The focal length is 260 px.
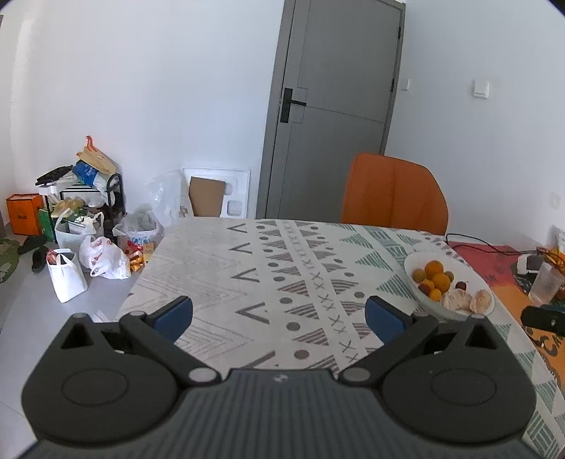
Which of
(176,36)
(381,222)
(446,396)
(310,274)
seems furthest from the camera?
(176,36)

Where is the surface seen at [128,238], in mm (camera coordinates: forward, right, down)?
(1488, -980, 10)

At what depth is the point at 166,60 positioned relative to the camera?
50.56 inches

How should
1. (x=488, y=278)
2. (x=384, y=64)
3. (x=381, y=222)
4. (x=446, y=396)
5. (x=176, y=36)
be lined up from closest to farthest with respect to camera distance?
(x=446, y=396) < (x=488, y=278) < (x=381, y=222) < (x=176, y=36) < (x=384, y=64)

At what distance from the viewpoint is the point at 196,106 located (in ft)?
4.845

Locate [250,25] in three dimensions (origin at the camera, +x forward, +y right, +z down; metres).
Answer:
(1.258, -0.190, -1.339)

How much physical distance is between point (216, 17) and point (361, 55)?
999 millimetres

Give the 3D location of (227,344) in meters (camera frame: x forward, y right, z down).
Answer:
(0.291, -0.063, 0.127)

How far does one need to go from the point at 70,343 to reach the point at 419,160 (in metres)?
1.686

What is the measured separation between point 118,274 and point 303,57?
5.778ft

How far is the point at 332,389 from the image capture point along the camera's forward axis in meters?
0.053

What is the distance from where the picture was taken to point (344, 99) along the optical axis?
5.172 feet

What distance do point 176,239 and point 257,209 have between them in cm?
139.2

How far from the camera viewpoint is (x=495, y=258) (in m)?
0.624

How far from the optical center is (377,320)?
12.0 cm

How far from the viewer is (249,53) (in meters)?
1.359

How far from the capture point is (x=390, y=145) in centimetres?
170.1

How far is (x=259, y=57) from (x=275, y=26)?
0.829 ft

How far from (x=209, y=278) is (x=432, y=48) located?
1.747 meters

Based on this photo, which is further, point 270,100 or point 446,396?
point 270,100

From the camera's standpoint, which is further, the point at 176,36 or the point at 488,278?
the point at 176,36

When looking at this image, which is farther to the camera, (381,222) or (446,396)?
(381,222)

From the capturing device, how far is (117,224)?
1.509 m
